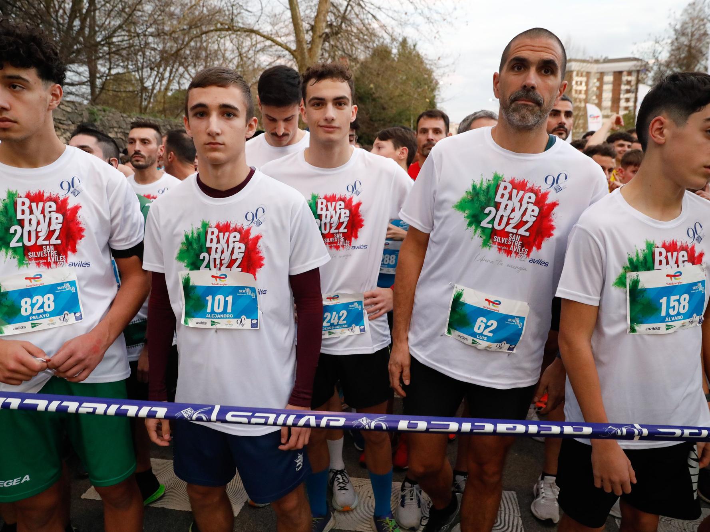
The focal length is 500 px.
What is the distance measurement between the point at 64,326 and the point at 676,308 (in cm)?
234

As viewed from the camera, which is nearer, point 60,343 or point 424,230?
point 60,343

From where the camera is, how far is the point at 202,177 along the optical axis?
2.04 m

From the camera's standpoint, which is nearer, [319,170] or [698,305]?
[698,305]

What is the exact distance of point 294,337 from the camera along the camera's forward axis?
2176 mm

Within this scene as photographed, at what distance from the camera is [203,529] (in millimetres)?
2173

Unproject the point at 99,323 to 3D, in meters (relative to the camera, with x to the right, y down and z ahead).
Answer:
(-1.05, 0.24, 2.04)

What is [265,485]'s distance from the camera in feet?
6.59

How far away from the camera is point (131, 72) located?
1523cm

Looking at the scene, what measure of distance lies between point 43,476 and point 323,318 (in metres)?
1.34

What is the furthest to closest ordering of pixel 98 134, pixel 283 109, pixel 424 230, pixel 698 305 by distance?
pixel 98 134
pixel 283 109
pixel 424 230
pixel 698 305

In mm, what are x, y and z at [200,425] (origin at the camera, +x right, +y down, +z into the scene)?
(-623, 644, 2020)

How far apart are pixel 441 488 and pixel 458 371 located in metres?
0.69

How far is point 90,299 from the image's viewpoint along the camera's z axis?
207 centimetres

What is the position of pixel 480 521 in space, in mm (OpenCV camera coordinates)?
(578, 1181, 2348)

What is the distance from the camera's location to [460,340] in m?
2.21

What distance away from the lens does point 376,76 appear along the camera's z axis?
18.8 m

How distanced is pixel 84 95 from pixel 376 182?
1472cm

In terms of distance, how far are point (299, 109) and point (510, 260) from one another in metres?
1.80

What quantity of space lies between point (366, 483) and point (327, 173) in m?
1.94

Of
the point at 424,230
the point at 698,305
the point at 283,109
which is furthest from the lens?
the point at 283,109

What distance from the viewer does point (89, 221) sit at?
204cm

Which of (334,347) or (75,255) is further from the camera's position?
(334,347)
